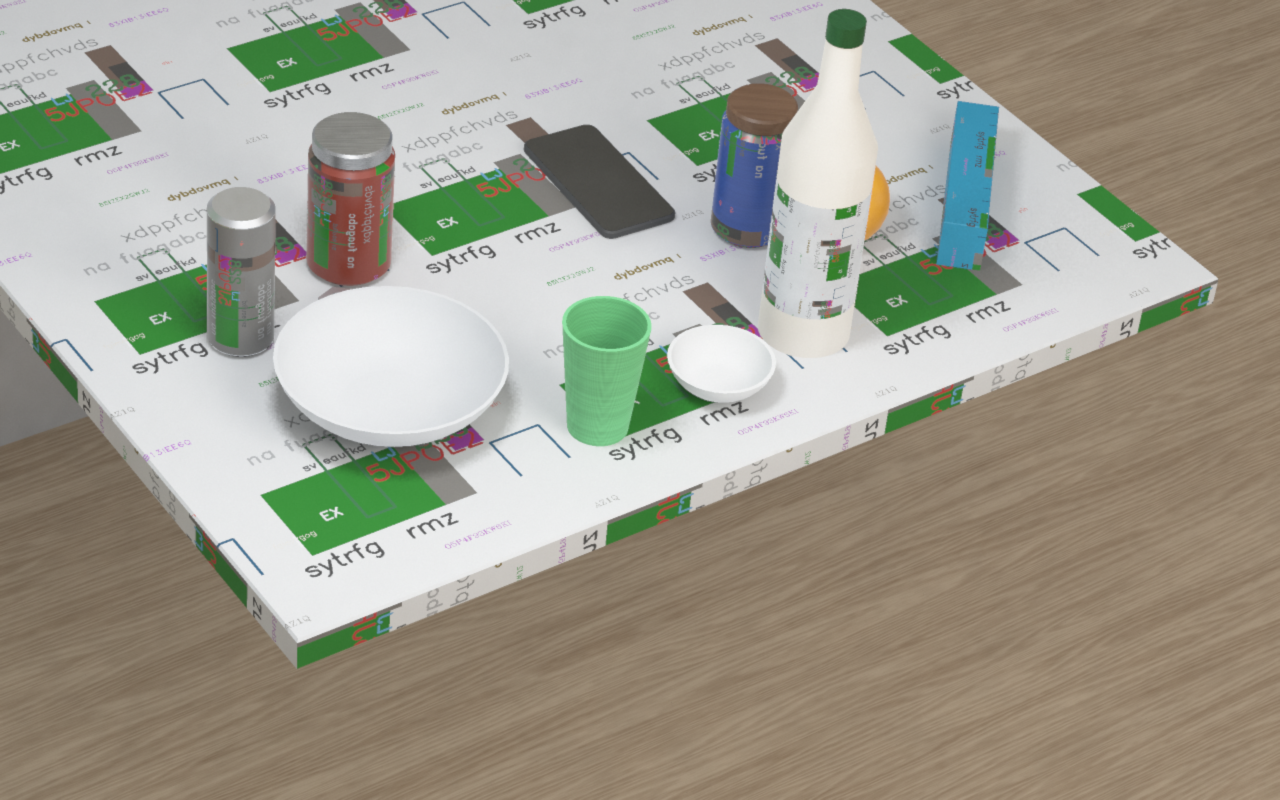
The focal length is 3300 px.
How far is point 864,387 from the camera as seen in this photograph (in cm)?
265.2

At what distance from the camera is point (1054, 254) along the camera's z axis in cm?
281.2

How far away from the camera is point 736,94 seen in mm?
2727

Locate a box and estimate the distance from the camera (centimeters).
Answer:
(968,186), 280.0 centimeters

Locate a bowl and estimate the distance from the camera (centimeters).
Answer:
(390, 364), 262.0 centimeters

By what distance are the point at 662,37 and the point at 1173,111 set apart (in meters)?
1.383

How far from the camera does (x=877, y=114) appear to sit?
2954 mm

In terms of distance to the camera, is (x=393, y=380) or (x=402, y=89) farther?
(x=402, y=89)

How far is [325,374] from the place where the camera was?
8.521 feet

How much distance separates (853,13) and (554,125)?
1.483 ft

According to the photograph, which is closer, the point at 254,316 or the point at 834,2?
the point at 254,316

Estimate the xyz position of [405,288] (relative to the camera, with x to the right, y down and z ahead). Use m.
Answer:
(-0.187, -0.089, 2.628)

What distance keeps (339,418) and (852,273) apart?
0.426m

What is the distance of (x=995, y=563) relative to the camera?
11.599ft

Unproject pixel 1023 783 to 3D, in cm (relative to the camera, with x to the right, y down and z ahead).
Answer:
(38.2, 38.2, 328.5)

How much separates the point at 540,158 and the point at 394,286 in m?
0.270

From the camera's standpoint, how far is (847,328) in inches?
105.52

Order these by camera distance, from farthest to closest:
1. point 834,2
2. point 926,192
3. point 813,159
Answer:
point 834,2 → point 926,192 → point 813,159

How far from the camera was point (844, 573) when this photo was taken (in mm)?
3504
